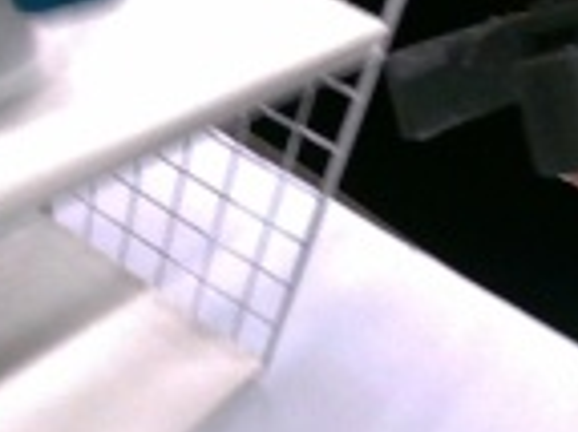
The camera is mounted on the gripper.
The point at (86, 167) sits 21 cm from the camera.
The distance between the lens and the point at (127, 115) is 23 cm.
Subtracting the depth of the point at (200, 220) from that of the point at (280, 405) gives -10 cm.
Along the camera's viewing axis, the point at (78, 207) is 50 cm out.
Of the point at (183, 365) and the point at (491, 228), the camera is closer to the point at (183, 365).
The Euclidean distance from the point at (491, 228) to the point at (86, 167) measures 113 cm.
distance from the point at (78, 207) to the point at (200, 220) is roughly 8 cm
